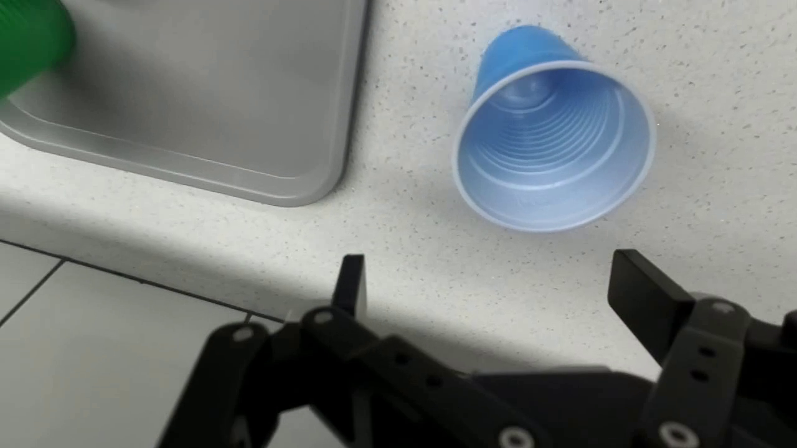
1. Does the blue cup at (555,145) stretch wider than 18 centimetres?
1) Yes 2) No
2
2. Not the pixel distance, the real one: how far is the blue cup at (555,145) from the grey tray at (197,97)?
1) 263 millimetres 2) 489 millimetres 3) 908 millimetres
1
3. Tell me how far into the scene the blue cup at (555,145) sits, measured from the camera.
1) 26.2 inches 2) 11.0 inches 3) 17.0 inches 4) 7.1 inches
2
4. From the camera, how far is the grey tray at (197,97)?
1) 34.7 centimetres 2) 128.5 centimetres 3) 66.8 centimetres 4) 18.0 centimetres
1
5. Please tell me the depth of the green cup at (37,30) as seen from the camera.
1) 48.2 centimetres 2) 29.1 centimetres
2
